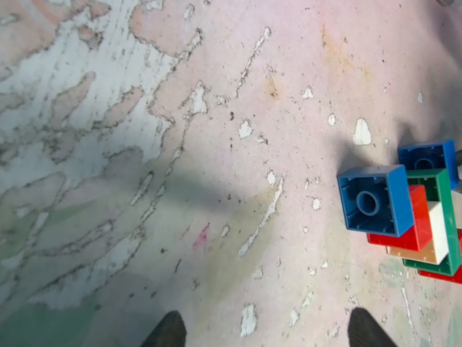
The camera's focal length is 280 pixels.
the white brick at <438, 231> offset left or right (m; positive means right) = 0.104
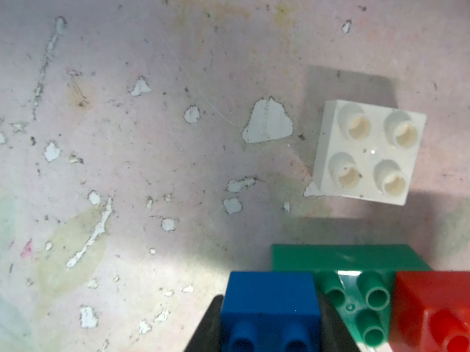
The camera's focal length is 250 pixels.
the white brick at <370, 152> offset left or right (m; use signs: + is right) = 0.033
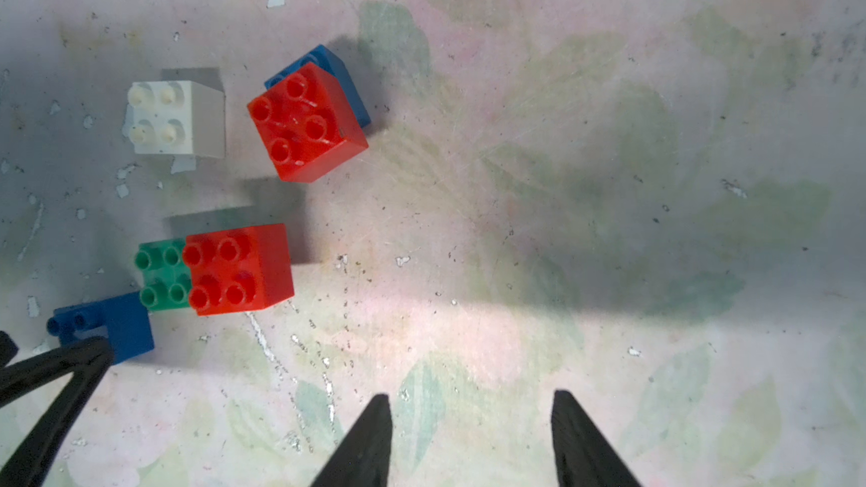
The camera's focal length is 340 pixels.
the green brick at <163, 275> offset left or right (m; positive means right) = -0.146
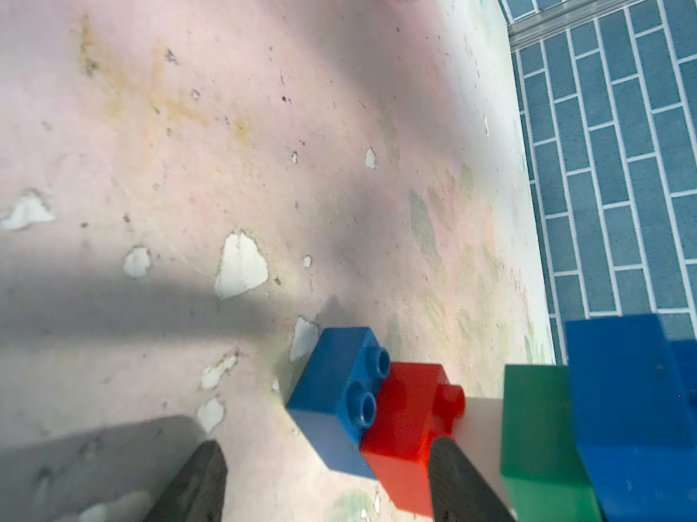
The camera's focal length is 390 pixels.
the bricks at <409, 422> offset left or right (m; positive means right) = 0.024
